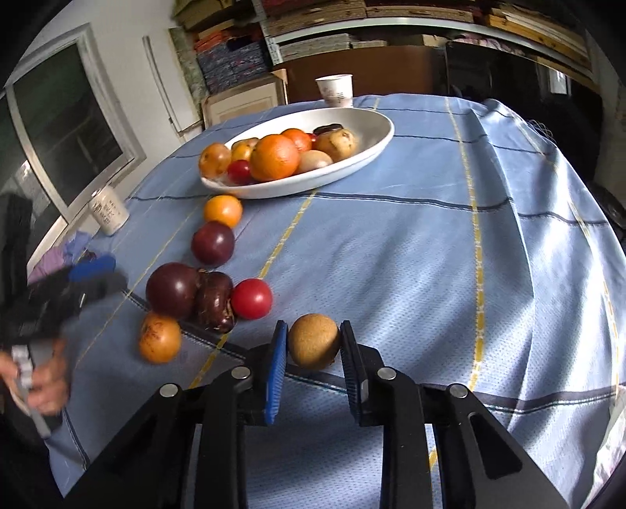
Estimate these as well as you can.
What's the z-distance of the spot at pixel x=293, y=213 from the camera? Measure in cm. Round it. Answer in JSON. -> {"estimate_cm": 23}
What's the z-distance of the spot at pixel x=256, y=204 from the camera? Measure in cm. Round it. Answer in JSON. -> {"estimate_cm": 25}
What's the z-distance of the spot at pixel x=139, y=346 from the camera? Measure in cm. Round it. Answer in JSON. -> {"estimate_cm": 13}
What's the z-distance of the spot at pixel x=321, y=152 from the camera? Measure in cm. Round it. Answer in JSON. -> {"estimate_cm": 22}
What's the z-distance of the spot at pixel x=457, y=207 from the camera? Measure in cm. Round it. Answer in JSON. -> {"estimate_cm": 18}
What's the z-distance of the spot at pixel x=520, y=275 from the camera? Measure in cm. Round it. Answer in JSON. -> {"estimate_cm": 12}
